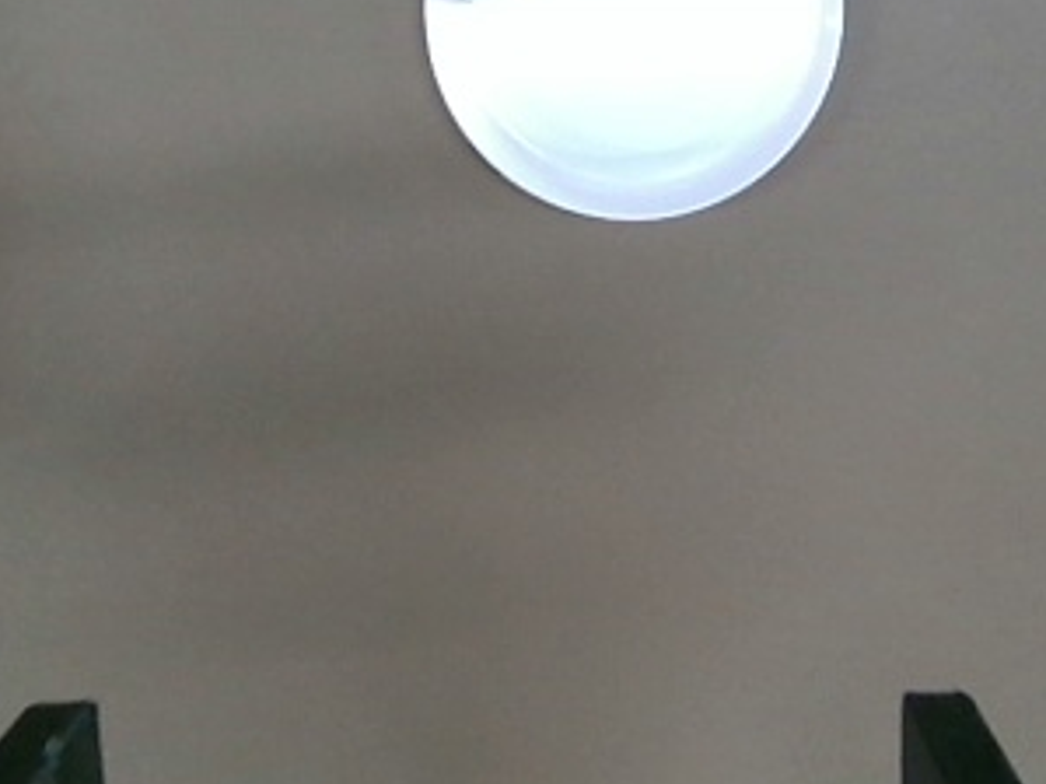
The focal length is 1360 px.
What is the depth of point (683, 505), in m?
0.66
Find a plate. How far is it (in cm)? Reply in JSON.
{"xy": [648, 68], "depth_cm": 61.5}
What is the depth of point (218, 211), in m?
0.64
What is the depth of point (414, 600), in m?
0.67
